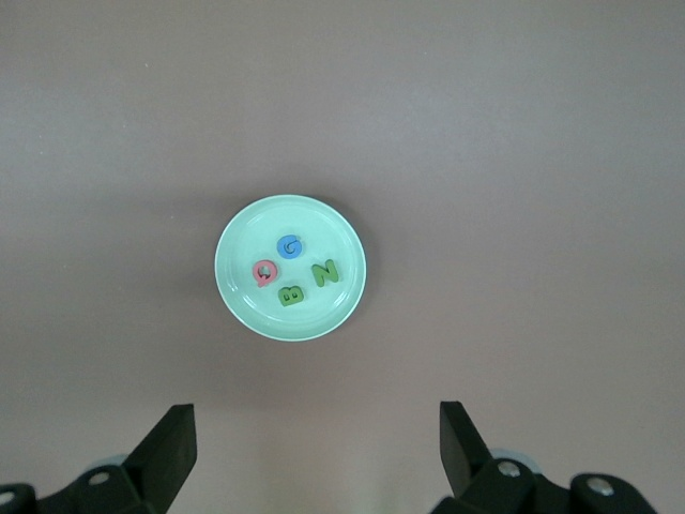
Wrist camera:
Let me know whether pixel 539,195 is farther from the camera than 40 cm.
yes
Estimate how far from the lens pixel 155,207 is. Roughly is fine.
55 cm
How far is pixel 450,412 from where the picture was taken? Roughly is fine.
14 cm
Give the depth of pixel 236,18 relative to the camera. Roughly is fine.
50 cm
